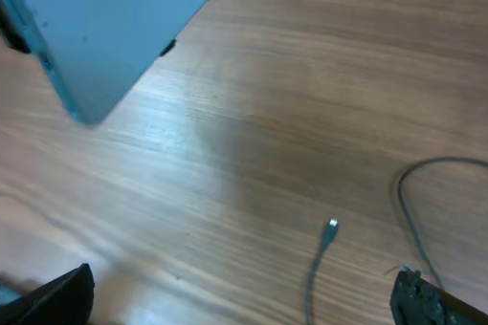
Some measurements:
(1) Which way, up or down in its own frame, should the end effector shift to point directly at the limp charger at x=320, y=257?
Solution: down
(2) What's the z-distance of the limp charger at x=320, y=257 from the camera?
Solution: 399 mm
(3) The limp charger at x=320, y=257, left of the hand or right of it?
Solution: right
